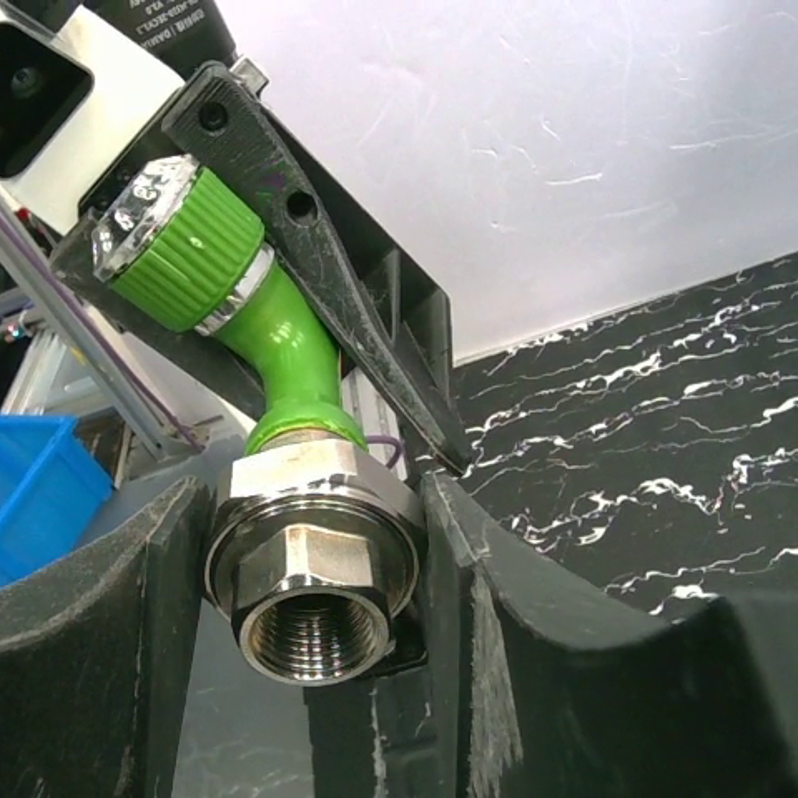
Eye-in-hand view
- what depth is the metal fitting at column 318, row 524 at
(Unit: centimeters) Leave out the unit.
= 12.2
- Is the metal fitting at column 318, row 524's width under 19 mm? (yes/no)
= no
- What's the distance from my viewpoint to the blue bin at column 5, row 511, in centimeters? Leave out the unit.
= 75.0
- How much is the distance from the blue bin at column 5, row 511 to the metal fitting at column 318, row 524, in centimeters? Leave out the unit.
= 72.8
